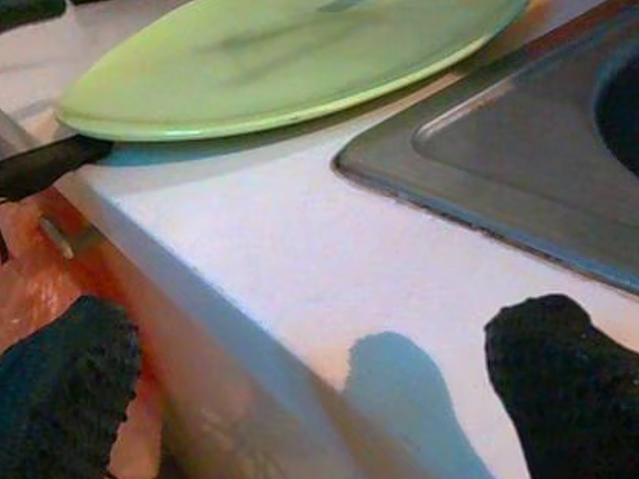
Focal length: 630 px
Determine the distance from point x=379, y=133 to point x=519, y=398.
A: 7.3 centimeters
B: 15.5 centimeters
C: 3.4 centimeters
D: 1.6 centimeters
B
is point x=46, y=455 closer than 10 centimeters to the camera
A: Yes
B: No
A
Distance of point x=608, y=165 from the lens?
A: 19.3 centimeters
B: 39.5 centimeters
A
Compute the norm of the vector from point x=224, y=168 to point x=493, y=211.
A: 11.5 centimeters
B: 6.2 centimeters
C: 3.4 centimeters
A
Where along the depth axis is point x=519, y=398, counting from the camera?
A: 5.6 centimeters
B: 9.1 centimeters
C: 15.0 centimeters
B
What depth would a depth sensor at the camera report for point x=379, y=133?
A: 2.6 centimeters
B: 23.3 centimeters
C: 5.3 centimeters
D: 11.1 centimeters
B
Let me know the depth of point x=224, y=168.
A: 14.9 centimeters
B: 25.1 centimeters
B
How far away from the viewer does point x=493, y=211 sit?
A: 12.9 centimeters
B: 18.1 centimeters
B
